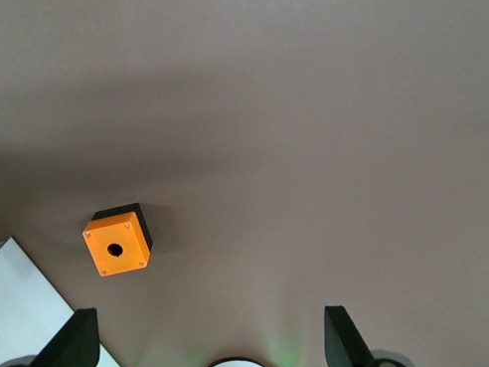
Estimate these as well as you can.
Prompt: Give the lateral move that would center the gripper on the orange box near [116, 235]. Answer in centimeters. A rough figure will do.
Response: 16 cm left

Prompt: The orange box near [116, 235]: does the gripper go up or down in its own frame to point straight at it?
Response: down

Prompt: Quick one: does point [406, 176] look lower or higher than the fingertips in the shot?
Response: higher

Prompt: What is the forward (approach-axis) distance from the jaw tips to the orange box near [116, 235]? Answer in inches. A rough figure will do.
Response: 15 in

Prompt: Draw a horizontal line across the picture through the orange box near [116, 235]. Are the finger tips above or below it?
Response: below

